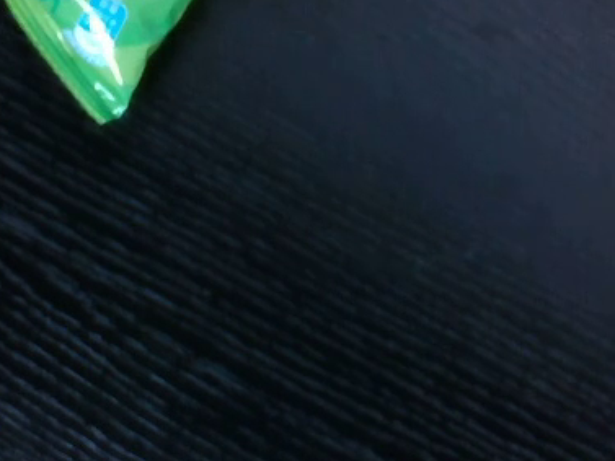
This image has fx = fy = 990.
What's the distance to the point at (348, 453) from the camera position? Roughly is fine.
approx. 30 cm
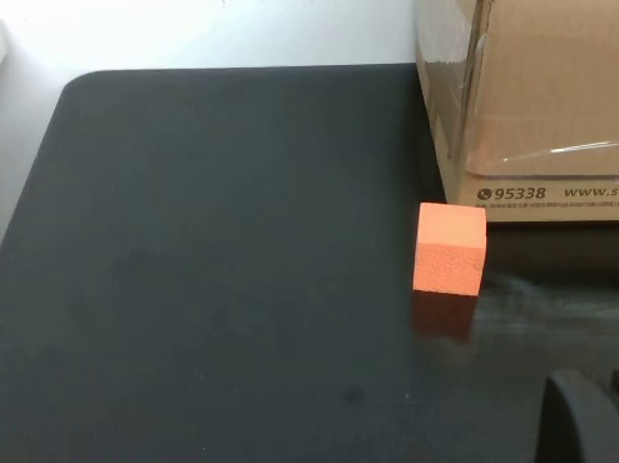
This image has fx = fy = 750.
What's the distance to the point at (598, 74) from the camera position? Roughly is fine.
approx. 39 cm
